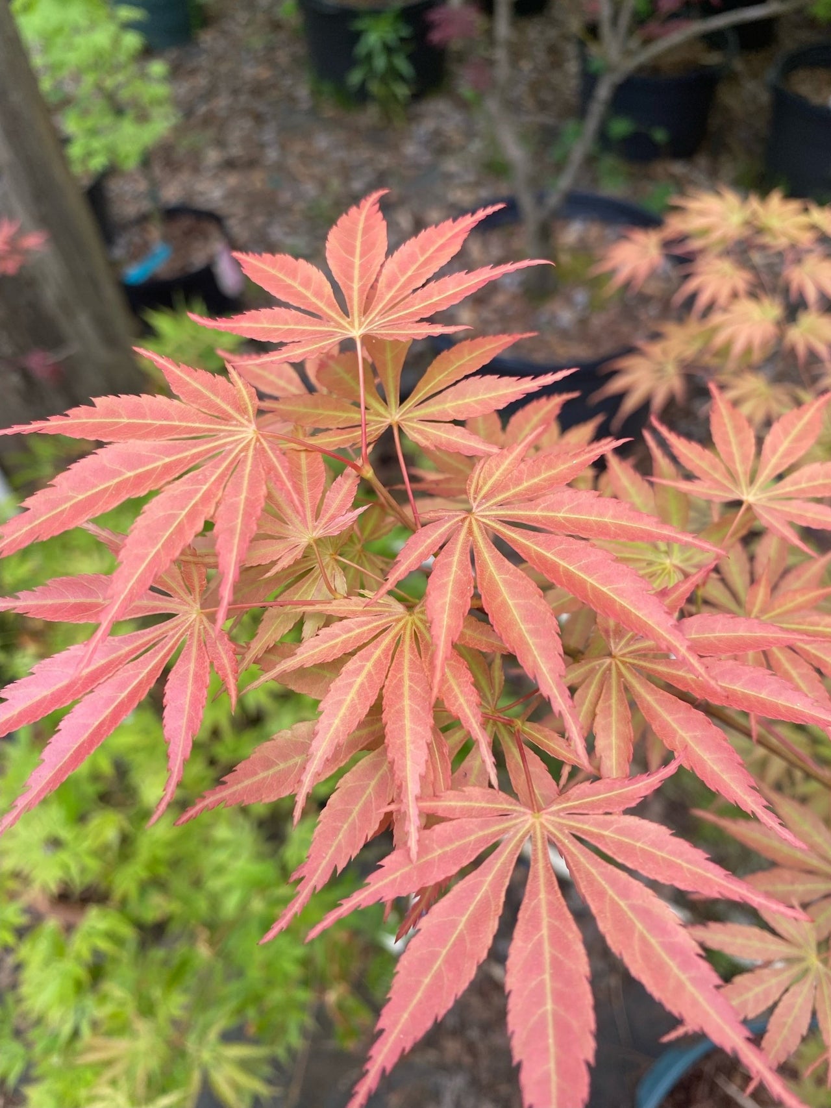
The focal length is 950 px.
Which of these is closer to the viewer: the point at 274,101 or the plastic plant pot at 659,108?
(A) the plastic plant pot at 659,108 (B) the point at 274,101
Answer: A
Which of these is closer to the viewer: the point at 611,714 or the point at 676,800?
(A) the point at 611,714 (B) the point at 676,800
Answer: A
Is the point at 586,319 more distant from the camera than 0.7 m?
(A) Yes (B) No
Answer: A
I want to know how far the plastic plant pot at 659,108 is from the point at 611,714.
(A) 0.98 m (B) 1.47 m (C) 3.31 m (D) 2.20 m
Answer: B
